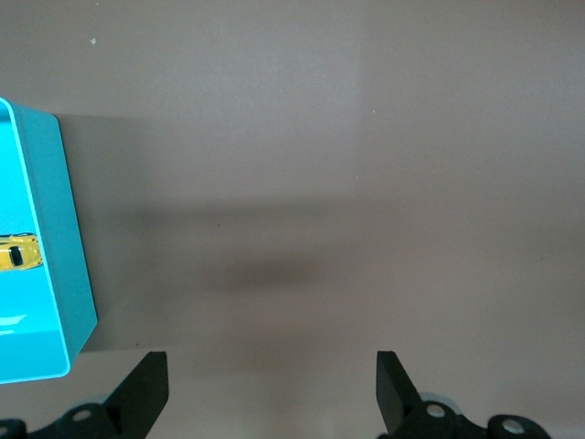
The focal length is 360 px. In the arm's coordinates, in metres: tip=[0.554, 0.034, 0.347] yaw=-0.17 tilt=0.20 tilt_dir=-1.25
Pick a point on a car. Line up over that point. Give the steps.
Car: at (18, 253)
Going straight down, the gripper lands at: (263, 203)
Gap right in the image ≈ -0.313 m
Gap up in the image ≈ -0.043 m
Image right, in the arm's axes = (cos(yaw), sin(yaw)) = (cos(-0.17), sin(-0.17)) = (0.986, -0.169)
Image up, in the arm's axes = (-sin(yaw), cos(yaw)) = (0.169, 0.986)
Move = gap right × image right + gap up × image up = -0.313 × (0.986, -0.169) + (-0.043) × (0.169, 0.986) = (-0.316, 0.010) m
Target = tip + move = (0.554, 0.034) + (-0.316, 0.010) = (0.238, 0.044) m
Distance to move = √((-0.316)² + 0.010²) = 0.316 m
Lined up before moving (within 0.02 m)? 0.316 ≥ 0.02, so no
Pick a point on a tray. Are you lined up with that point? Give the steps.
Tray: at (64, 238)
Going straight down, the gripper lands at: (263, 203)
Gap right in the image ≈ -0.246 m
Gap up in the image ≈ -0.021 m
Image right, in the arm's axes = (cos(yaw), sin(yaw)) = (cos(-0.17), sin(-0.17)) = (0.986, -0.169)
Image up, in the arm's axes = (-sin(yaw), cos(yaw)) = (0.169, 0.986)
Move = gap right × image right + gap up × image up = -0.246 × (0.986, -0.169) + (-0.021) × (0.169, 0.986) = (-0.246, 0.021) m
Target = tip + move = (0.554, 0.034) + (-0.246, 0.021) = (0.308, 0.055) m
Distance to move = √((-0.246)² + 0.021²) = 0.247 m
Lined up (within 0.02 m)? 0.247 ≥ 0.02, so no
